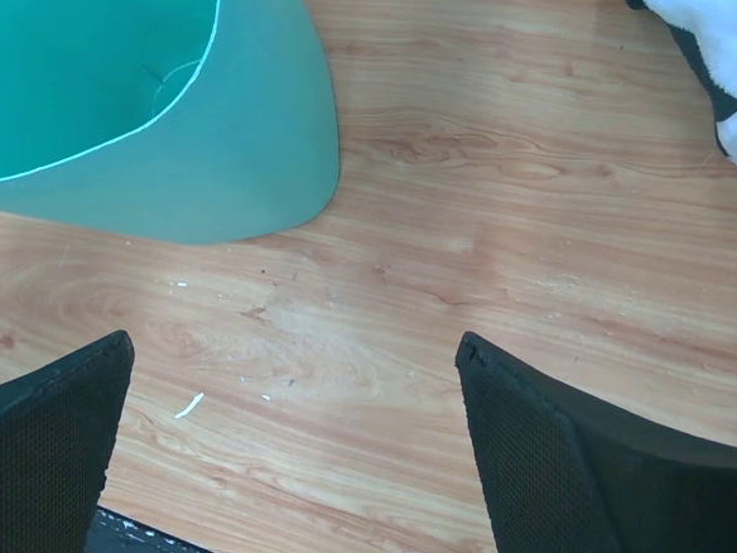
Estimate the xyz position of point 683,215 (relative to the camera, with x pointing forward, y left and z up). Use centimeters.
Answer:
(40.6, -22.2, 4.4)

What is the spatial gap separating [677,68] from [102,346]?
0.443m

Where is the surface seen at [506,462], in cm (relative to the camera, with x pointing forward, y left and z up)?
(11.3, -2.8, -3.8)

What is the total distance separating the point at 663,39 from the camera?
1.376ft

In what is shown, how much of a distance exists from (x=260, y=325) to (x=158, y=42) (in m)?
0.257

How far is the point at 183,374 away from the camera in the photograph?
0.462 m

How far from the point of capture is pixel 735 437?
388mm

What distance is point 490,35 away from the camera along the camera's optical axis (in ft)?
1.450

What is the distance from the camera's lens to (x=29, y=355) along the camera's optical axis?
493 millimetres

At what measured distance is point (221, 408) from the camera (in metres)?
0.453

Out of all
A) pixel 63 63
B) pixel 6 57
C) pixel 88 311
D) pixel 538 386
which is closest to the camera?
pixel 538 386

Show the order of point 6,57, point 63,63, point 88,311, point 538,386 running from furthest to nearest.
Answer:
point 88,311, point 63,63, point 6,57, point 538,386

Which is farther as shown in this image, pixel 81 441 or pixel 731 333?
pixel 731 333

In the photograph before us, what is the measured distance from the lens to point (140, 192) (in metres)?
0.261

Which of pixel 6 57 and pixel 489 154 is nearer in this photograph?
pixel 6 57

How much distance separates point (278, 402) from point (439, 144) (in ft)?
0.812

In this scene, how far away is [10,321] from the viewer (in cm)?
49.9

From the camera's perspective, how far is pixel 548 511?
0.094 m

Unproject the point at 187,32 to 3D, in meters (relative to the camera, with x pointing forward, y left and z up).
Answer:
(0.450, 0.156, 0.210)

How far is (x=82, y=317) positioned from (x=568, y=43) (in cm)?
47.8

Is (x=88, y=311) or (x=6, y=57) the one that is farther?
(x=88, y=311)

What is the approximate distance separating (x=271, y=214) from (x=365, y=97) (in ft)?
0.468

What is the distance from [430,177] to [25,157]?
0.964 ft
